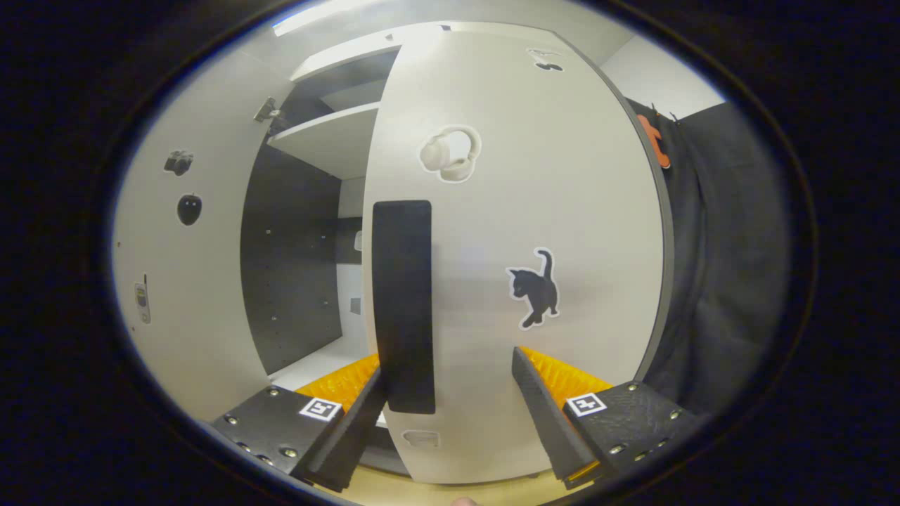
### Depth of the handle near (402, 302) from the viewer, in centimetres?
~11.7 centimetres

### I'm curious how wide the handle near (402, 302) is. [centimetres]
~3.2 centimetres

